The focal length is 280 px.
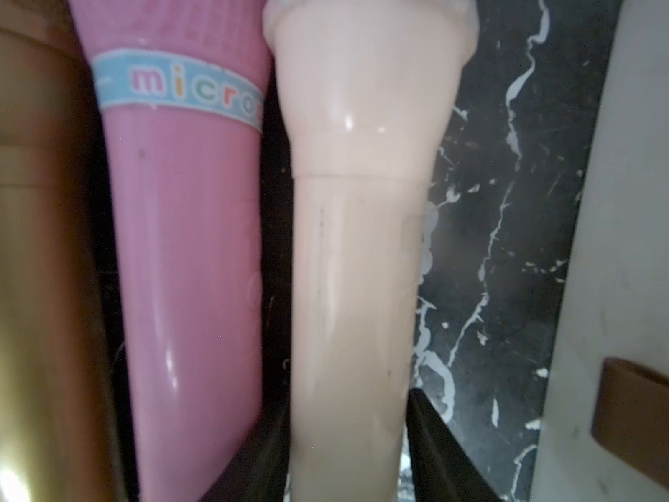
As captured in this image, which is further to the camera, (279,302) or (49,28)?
(279,302)

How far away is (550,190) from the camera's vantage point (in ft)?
0.312

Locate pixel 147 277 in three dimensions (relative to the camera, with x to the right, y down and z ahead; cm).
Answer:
(-4.4, 0.6, 6.9)

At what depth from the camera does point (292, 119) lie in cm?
6.7

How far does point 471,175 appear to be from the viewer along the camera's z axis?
9.5 centimetres

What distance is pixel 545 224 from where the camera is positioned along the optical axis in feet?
0.316

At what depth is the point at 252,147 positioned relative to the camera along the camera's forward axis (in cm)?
7.6

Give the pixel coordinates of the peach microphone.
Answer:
[358,238]

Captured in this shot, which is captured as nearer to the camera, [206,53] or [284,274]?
[206,53]

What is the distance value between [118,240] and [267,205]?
42 millimetres

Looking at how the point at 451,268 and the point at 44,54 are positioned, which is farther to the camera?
the point at 451,268

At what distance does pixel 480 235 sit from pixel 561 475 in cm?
8.2

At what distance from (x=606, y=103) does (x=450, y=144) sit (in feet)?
0.178

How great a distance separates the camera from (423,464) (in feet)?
0.248

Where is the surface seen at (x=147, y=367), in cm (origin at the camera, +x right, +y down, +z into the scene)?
(-4.6, 2.7, 7.3)

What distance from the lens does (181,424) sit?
75 millimetres

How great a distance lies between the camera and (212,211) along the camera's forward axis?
70 millimetres

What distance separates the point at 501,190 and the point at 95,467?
0.150 m

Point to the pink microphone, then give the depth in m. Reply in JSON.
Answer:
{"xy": [184, 260], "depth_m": 0.070}
